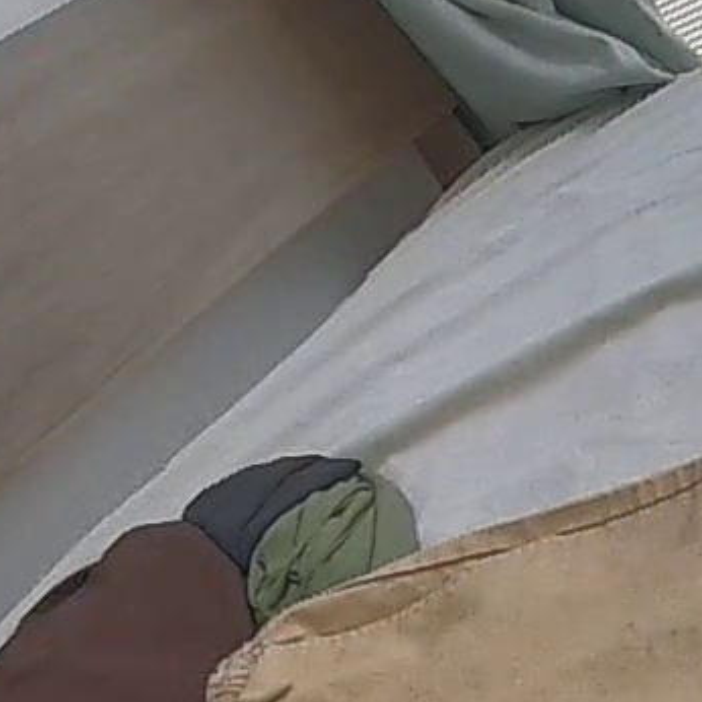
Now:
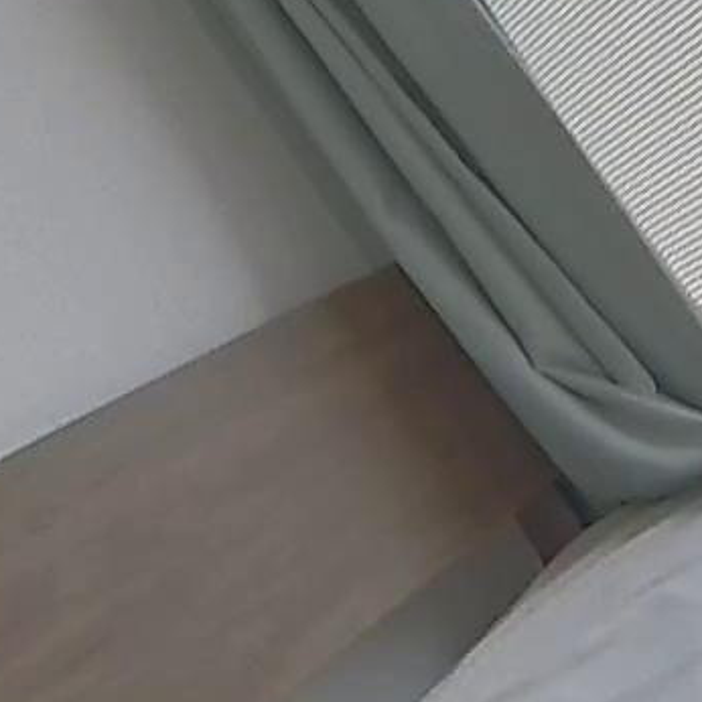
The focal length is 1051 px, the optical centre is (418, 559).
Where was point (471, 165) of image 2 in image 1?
out of view
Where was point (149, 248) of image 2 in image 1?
out of view
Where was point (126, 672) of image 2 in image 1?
[44, 297]
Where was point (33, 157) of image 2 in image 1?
out of view
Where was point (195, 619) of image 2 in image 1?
[107, 244]
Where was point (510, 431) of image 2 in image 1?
[409, 57]
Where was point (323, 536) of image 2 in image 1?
[228, 160]
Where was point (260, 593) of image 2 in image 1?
[169, 217]
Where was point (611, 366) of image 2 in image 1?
out of view
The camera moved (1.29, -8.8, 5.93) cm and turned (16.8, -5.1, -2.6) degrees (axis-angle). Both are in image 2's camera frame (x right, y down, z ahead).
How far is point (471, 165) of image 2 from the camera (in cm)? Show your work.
Match in image 1: out of view, so can't triangulate
Depth ~ 128.9 cm
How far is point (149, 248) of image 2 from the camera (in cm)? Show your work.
Match in image 1: out of view, so can't triangulate
Depth ~ 128.9 cm
